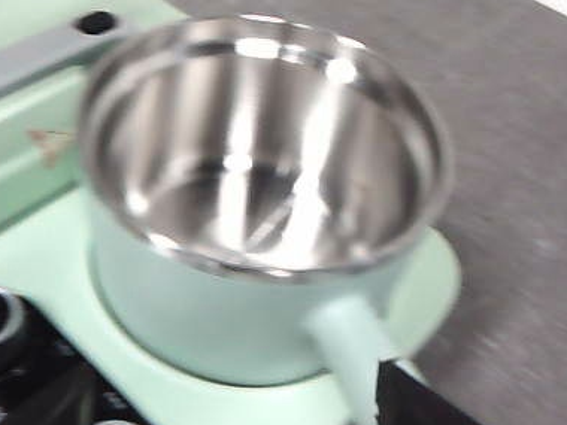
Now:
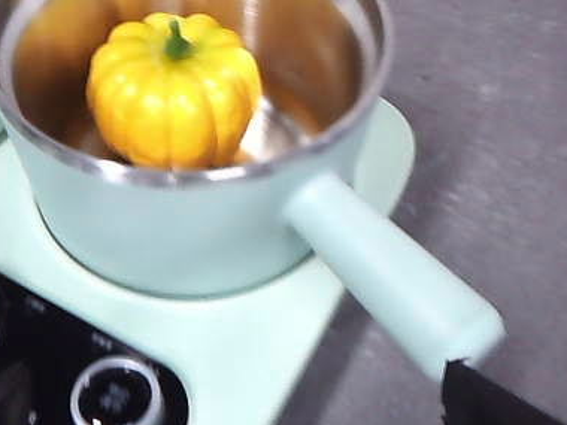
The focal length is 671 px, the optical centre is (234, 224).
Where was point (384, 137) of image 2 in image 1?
[427, 270]
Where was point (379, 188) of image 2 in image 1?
[413, 318]
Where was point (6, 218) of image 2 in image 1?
[57, 261]
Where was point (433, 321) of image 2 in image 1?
out of view
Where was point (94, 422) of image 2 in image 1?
out of view
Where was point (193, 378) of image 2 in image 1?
out of view
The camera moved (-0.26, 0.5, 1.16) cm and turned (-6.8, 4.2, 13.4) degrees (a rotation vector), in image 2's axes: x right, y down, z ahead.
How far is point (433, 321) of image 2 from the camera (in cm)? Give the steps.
In image 1: out of view, so can't triangulate
Estimated depth ≈ 21.5 cm
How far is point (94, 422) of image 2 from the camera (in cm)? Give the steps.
In image 1: out of view, so can't triangulate
Estimated depth ≈ 24.1 cm
